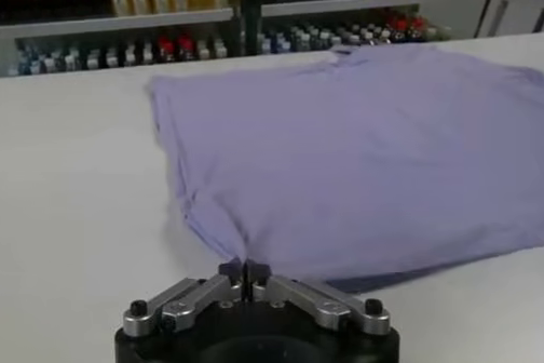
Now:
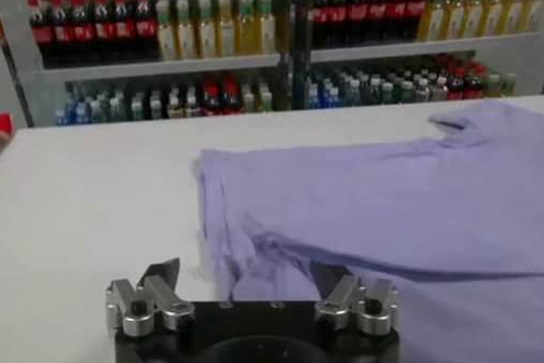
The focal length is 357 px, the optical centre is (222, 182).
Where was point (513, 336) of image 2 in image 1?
[370, 206]
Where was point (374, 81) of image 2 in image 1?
[323, 35]
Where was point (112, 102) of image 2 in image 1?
[67, 59]
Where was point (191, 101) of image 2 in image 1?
[148, 57]
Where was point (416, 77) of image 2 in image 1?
[362, 31]
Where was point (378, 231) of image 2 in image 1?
[289, 146]
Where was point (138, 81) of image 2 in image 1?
[93, 39]
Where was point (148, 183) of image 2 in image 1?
[101, 120]
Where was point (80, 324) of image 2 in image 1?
[47, 221]
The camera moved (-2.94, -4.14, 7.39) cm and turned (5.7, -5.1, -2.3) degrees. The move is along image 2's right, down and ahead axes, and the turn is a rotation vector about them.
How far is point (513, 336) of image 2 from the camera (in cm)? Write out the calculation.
Match in image 1: (370, 206)
Lens distortion: small
Without the rotation = (370, 206) rotated by (-5.7, 5.1, 2.3) degrees = (409, 251)
Parallax in x = 409 - 513 = -104 px
Pixels from centre = 409 - 222 = 187 px
Depth = (focal length * move right - pixels from centre * move ahead) / parallax = (357 * (-2.94) - 187 * 7.39) / (-104) = (-1049.58 - 1381.93) / (-104) = -2431.51 / (-104) = 23.4 cm
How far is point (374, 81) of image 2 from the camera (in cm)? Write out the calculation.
Match in image 1: (323, 35)
Lens distortion: small
Without the rotation = (323, 35) rotated by (-5.7, 5.1, 2.3) degrees = (359, 76)
Parallax in x = 359 - 374 = -15 px
Pixels from centre = 359 - 222 = 137 px
Depth = (focal length * move right - pixels from centre * move ahead) / parallax = (357 * (-2.94) - 137 * 7.39) / (-15) = (-1049.58 - 1012.43) / (-15) = -2062.01 / (-15) = 137.5 cm
